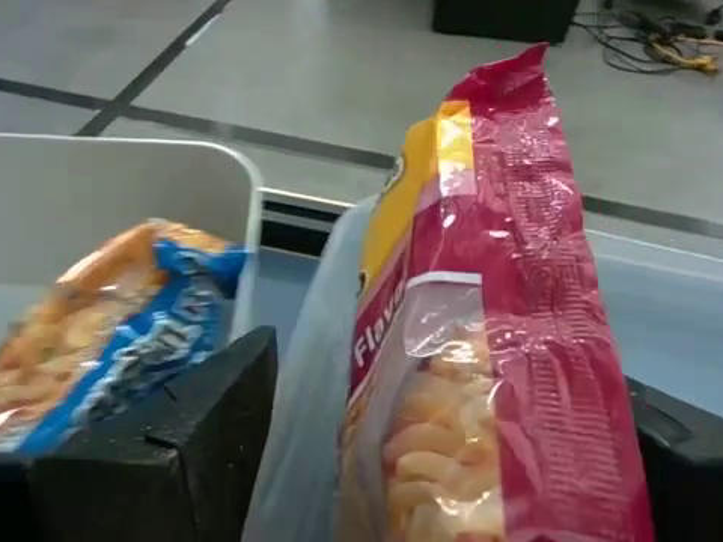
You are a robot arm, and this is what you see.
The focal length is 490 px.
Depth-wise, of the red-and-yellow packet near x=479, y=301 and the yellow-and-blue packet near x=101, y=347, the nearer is the red-and-yellow packet.
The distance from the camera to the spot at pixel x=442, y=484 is 6 centimetres.
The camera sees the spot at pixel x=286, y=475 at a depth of 13 centimetres.
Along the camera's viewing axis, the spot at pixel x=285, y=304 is 22 centimetres out.
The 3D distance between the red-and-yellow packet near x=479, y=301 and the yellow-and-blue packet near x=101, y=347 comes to 9 centimetres.
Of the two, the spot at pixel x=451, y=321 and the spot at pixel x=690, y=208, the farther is the spot at pixel x=690, y=208.
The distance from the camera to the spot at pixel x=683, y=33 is 230 centimetres.
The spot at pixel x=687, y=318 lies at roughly 20 centimetres from the camera.
